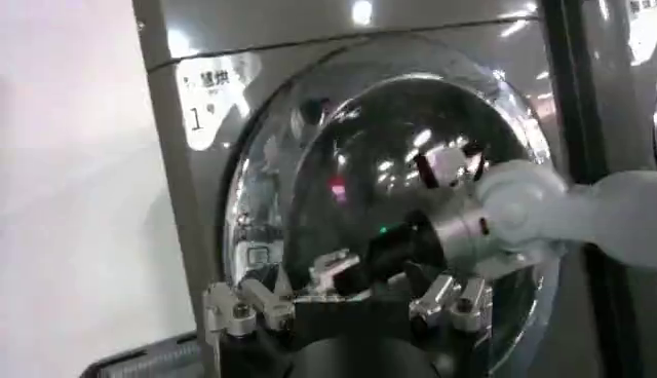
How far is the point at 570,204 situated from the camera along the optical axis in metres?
0.31

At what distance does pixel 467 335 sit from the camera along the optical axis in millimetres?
136

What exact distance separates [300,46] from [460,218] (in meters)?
0.34

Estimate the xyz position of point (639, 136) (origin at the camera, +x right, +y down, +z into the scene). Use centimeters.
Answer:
(50.8, -9.4, 55.2)

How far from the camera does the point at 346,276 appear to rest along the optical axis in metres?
0.29

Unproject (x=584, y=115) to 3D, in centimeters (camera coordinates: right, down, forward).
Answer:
(44.5, -13.6, 58.6)

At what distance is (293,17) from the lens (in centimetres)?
50.3

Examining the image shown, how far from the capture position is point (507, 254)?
13.46 inches

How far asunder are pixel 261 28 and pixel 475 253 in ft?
1.37

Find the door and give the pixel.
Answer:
(389,164)

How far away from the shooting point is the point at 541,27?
22.97 inches

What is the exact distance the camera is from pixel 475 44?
1.839 feet

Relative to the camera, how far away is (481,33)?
56.3 centimetres
